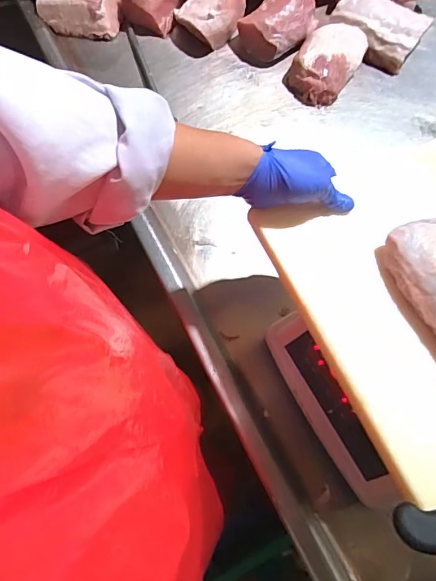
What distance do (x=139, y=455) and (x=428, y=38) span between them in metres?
1.023

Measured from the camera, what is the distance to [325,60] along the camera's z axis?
2.582 feet

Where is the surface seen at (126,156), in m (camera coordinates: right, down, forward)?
(-0.076, -0.111, 0.346)

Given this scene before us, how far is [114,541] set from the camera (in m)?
0.241

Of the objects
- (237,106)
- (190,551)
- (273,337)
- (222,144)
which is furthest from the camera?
(237,106)

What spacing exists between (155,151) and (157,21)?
639 millimetres

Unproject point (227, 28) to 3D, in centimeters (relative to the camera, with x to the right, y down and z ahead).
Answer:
(1.8, -52.3, 82.7)

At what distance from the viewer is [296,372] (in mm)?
568

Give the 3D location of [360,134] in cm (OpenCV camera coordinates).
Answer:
(25.5, -28.6, 79.9)

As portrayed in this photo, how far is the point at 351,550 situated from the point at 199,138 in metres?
0.513

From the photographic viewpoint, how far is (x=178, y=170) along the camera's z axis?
407mm

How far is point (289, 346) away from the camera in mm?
566

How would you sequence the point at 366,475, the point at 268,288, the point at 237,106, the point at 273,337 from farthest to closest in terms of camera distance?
the point at 237,106
the point at 268,288
the point at 273,337
the point at 366,475

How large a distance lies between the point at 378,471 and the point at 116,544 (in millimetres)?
357

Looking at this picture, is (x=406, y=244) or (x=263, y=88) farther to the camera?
(x=263, y=88)

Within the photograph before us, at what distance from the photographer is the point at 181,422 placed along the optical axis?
36.1cm

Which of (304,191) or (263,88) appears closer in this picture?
(304,191)

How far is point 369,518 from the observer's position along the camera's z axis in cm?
60.7

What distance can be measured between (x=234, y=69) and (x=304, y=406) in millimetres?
640

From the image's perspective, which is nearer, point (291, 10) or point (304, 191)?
point (304, 191)

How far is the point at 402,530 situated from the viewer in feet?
1.206

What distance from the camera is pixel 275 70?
84.7 centimetres

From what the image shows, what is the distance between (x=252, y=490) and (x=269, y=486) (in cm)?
74.1
